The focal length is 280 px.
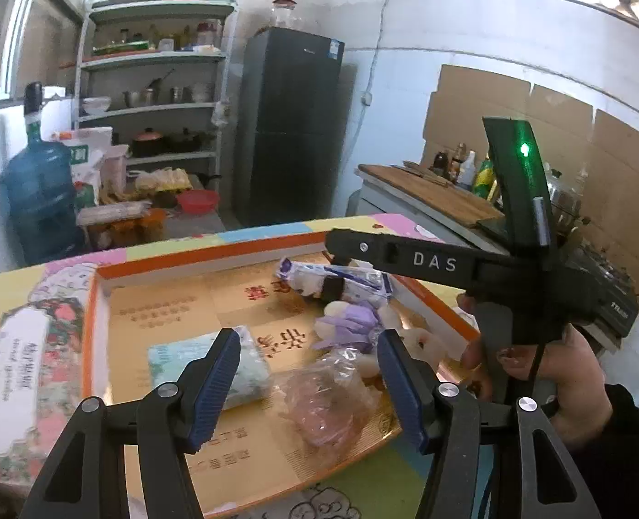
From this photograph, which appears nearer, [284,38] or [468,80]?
[468,80]

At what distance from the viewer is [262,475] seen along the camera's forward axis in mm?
128

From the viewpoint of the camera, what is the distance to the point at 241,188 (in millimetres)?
1983

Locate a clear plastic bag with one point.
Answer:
(326, 400)

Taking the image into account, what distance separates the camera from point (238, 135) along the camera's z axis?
1920mm

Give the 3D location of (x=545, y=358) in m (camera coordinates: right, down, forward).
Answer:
(0.130, 0.056, 0.116)

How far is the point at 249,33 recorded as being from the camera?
1.597 meters

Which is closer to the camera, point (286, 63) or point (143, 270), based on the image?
point (143, 270)

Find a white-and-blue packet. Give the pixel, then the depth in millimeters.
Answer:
(311,275), 252 millimeters

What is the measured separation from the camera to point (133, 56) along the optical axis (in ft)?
3.558

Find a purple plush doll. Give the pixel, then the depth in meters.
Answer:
(353, 322), 0.206 meters

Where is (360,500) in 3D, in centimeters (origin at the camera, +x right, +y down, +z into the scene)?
(2.6, 14.4, 12.2)

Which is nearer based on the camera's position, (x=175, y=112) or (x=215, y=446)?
(x=215, y=446)

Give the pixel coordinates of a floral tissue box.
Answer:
[18,359]

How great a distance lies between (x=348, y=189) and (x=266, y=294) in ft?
6.406

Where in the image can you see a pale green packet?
(243, 368)

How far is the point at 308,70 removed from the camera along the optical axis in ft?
5.034

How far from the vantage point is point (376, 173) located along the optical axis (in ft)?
3.601

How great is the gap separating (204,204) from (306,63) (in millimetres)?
1190

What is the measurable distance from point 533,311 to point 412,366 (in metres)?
0.073

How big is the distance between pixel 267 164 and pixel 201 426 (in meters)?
1.877

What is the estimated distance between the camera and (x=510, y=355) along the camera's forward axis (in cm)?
12.3

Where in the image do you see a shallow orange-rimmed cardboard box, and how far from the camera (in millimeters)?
(207, 256), 271 millimeters
